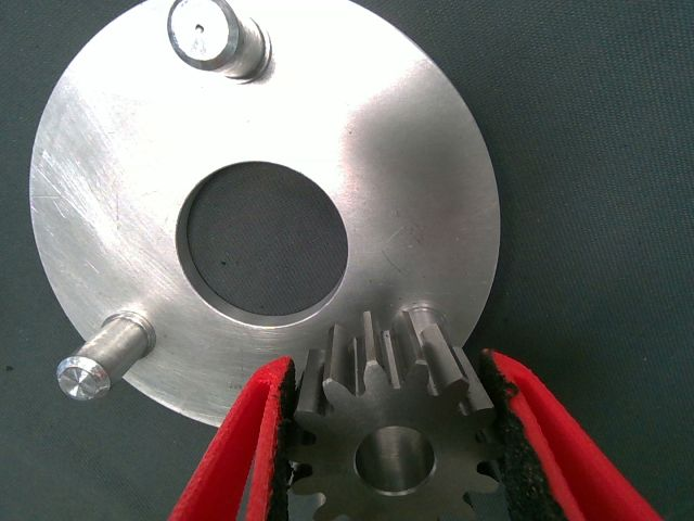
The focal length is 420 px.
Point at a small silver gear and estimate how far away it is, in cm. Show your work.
Position in the image: (396, 409)
Edges: (295, 415), (493, 415)
Span in pixels = 493 - 295 = 198 px
Actual span ≈ 3.9 cm
Distance = focal length · actual span / span in pixels = 420 · 3.9 / 198 = 8.3 cm
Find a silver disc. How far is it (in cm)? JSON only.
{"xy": [350, 107], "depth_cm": 10.7}
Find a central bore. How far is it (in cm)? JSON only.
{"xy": [394, 461], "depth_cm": 8.8}
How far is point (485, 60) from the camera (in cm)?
10.8
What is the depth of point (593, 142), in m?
0.115
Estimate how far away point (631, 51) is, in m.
0.107
